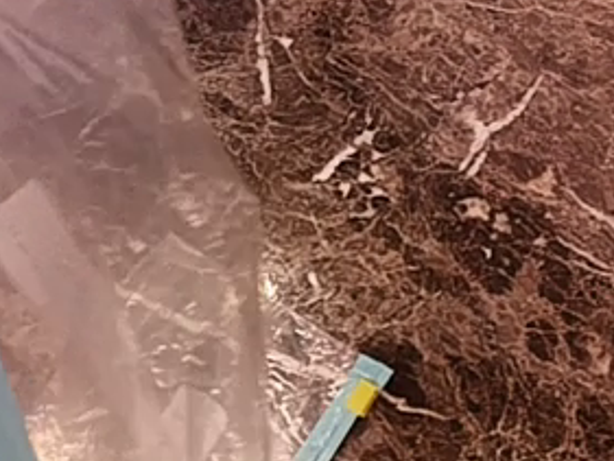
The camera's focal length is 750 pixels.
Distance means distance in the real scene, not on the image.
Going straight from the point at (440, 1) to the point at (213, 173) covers 6.2 in.
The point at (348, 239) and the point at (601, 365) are 5.2 in apart.
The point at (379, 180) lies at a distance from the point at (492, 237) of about 2.4 in.
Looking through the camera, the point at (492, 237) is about 13.4 in away.
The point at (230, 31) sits 16.5 in from the camera.
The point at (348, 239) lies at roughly 13.9 in from the camera.
